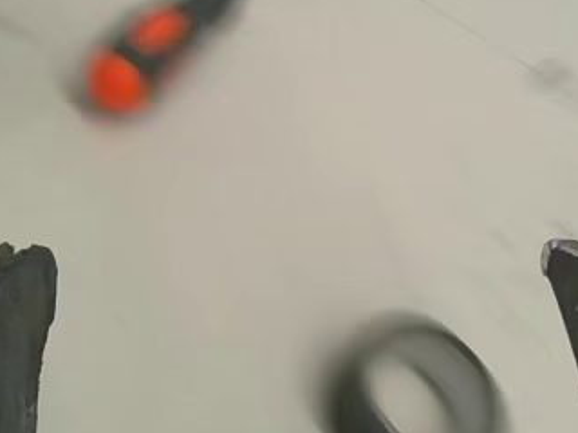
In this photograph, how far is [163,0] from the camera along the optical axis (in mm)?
288

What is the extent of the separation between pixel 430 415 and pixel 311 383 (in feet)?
0.117

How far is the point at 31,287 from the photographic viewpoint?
9.2 centimetres

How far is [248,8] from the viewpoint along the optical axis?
1.014 feet

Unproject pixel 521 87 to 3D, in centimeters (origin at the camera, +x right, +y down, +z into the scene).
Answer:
(12.2, -6.8, 37.8)

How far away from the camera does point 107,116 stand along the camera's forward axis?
0.784 feet

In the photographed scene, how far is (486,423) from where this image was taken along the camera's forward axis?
210 millimetres

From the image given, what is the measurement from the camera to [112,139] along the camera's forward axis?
23.4 centimetres

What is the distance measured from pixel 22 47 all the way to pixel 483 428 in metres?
0.194

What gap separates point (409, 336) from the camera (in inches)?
9.03

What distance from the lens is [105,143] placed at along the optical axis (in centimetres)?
23.2

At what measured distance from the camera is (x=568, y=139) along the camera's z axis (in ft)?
1.198

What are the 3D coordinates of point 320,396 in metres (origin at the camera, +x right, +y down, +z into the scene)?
(0.009, 0.052, 0.209)

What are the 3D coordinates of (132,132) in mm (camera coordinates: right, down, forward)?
(-54, -29, 239)
